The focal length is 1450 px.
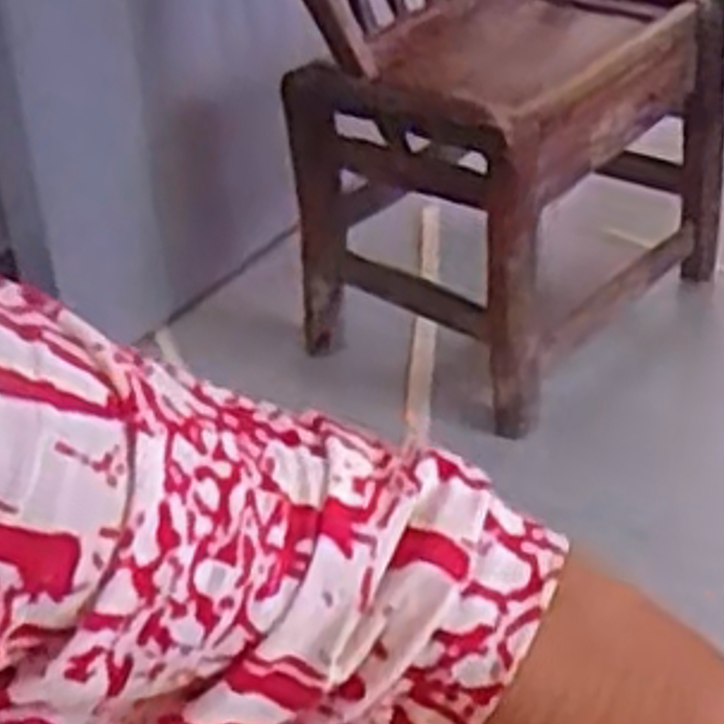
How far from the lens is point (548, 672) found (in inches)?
13.43

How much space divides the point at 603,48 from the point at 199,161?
1.417 ft

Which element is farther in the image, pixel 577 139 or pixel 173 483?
pixel 577 139

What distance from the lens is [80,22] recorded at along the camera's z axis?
4.907ft

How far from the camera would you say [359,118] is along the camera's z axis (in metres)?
1.330

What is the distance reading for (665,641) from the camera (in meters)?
0.341

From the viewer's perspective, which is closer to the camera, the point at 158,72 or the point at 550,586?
the point at 550,586

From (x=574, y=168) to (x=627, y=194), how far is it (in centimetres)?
30.4

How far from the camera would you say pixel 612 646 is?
13.41 inches

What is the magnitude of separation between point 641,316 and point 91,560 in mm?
1354

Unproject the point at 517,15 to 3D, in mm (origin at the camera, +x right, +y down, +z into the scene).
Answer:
(164, -366, 1502)

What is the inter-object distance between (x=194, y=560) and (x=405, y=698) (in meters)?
0.069

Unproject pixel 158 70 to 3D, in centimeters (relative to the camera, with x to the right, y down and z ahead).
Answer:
(-20.8, -29.8, 147.7)

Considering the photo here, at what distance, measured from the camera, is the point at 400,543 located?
346 millimetres

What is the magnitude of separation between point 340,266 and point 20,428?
3.901 feet

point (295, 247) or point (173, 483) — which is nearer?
point (173, 483)

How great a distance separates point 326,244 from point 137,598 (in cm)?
117.4

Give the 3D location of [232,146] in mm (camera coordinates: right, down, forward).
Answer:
(-131, -218, 1469)

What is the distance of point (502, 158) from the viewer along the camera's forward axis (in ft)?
3.923

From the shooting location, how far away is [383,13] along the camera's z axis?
56.91 inches

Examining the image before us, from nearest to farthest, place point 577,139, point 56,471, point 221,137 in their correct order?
point 56,471, point 577,139, point 221,137

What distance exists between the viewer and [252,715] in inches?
13.47

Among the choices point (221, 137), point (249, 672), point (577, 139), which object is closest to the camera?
point (249, 672)
